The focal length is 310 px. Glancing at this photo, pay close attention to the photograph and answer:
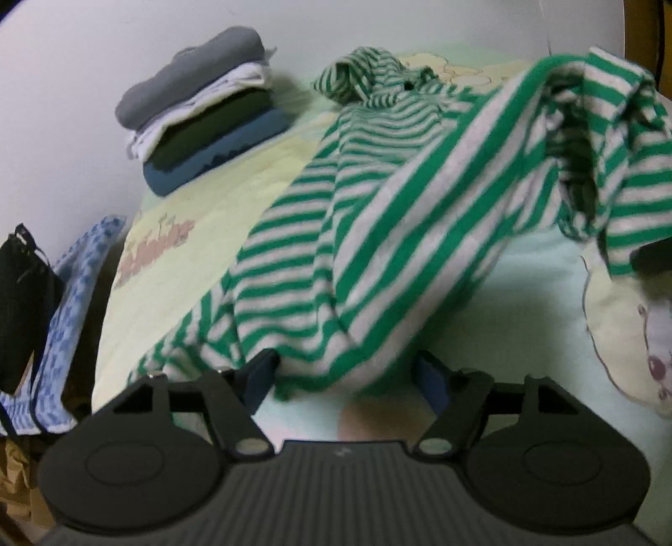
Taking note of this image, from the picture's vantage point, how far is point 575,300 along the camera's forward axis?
0.491 ft

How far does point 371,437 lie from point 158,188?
1.434 feet

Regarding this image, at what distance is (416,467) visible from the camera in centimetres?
5.5

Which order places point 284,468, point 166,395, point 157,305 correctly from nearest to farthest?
point 284,468 → point 166,395 → point 157,305

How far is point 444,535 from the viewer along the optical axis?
1.45 inches

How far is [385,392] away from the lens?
15.2 centimetres

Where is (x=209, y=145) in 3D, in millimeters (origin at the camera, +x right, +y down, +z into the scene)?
(-189, -186, 379)

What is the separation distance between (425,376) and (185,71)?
16.38 inches

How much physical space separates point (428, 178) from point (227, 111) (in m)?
0.345

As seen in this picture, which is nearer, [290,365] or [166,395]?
[166,395]

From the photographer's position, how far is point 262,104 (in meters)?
0.366

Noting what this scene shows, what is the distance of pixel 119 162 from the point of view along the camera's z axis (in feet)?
1.643

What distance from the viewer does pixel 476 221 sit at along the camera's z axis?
139mm

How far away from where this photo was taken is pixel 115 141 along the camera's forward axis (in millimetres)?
468

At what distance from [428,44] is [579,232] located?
64.2 cm

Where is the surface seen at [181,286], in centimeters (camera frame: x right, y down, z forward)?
(-15.1, 0.6, 26.3)

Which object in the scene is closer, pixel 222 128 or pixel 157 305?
pixel 157 305
